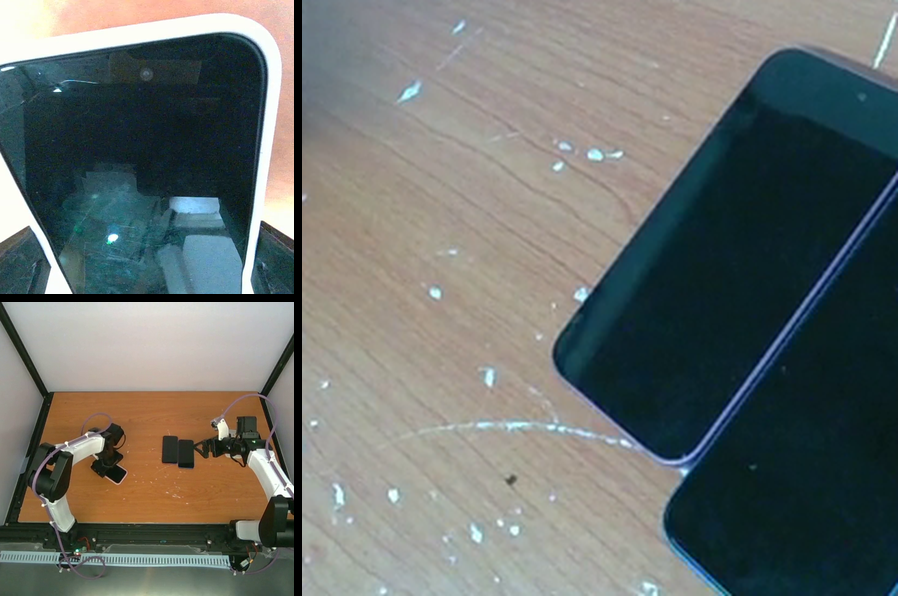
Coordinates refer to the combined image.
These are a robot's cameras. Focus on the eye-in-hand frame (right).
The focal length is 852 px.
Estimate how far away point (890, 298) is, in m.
0.26
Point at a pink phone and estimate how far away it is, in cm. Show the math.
Location: (742, 254)
Edge pixels: (611, 419), (864, 75)
Apparent size = sqrt((864 - 611)^2 + (419 - 75)^2) = 427 px
True size: about 14.6 cm
Depth = focal length * true size / apparent size = 852 * 14.6 / 427 = 29.1 cm
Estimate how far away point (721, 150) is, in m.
0.31
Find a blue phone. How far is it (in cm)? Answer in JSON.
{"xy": [888, 410], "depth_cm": 24.9}
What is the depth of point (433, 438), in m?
0.32
